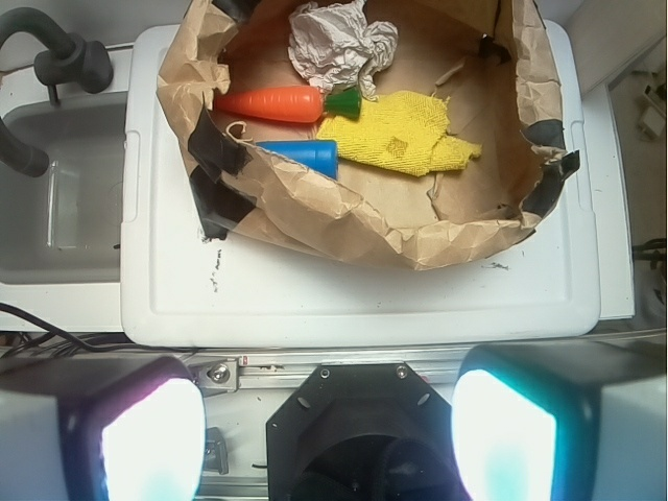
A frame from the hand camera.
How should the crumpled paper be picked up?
Gently, with a light pinch.
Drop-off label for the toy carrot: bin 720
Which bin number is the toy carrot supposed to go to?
Bin 720
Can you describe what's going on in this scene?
An open brown paper bag with dark tape on it rests on a white plastic surface, holding a few assorted items such as a toy carrot and a piece of crumpled paper. A grey sink with a dark faucet is on the left, and two gripper fingers with glowing tips show at the bottom.
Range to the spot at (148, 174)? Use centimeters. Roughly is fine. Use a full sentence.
The range from the camera to the spot at (148, 174) is 29 centimetres.
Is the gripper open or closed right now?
The gripper looks open, with a wide gap between its two fingers.
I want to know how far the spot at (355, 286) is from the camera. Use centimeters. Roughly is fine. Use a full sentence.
The z-distance from the camera to the spot at (355, 286) is 28 centimetres.
